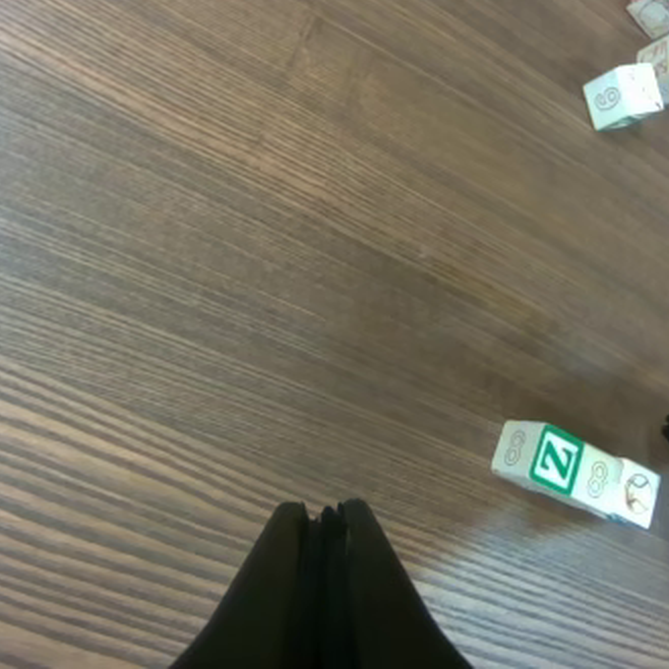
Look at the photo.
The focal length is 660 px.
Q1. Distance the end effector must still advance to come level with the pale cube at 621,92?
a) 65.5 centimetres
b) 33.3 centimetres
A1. b) 33.3 centimetres

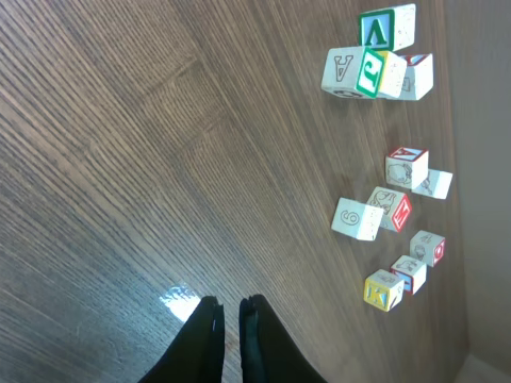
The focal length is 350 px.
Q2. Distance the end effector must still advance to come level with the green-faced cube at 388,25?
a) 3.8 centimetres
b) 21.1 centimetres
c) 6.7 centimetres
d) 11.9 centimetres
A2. b) 21.1 centimetres

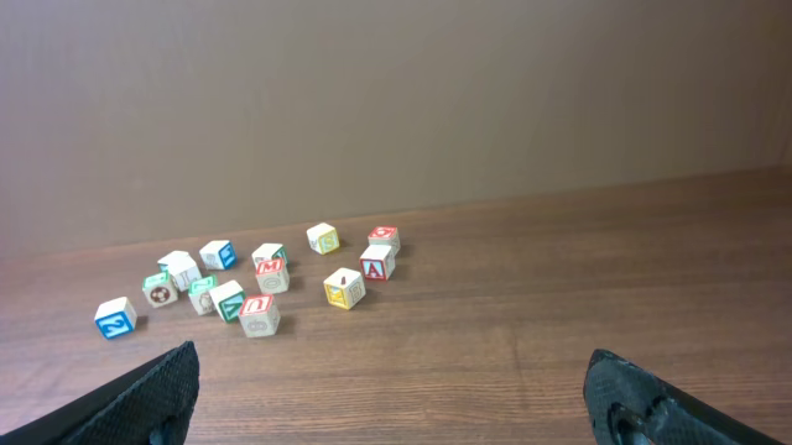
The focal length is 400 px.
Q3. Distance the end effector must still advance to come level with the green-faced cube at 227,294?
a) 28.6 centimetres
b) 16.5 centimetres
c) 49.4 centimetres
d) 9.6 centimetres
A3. a) 28.6 centimetres

